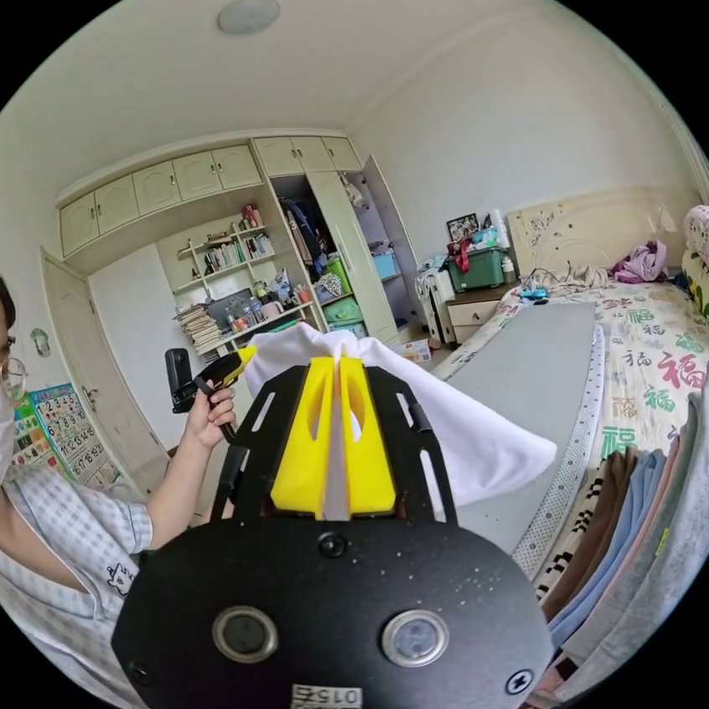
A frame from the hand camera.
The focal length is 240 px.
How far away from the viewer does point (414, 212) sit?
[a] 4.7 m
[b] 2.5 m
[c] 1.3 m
b

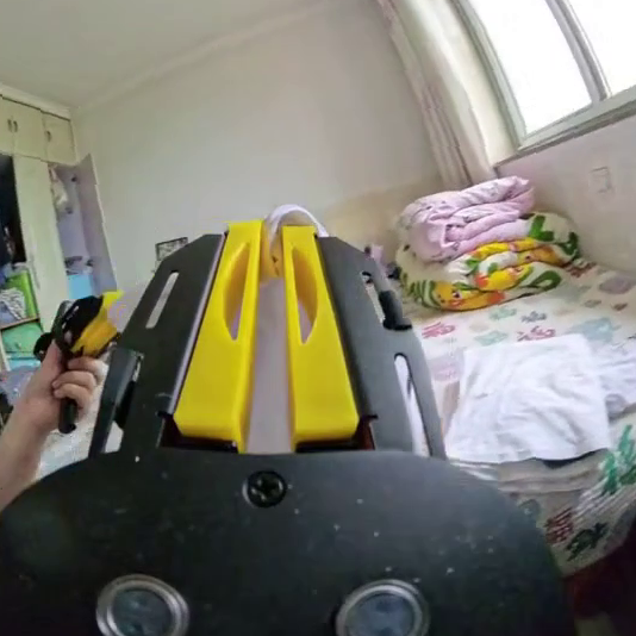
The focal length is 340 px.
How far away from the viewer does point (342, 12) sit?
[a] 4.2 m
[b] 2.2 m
b

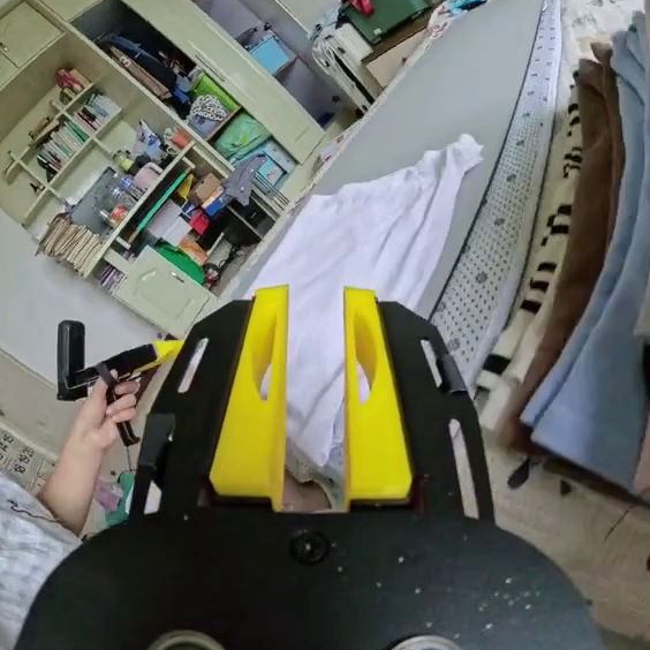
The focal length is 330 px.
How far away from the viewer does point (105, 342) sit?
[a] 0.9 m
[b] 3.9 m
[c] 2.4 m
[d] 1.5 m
c

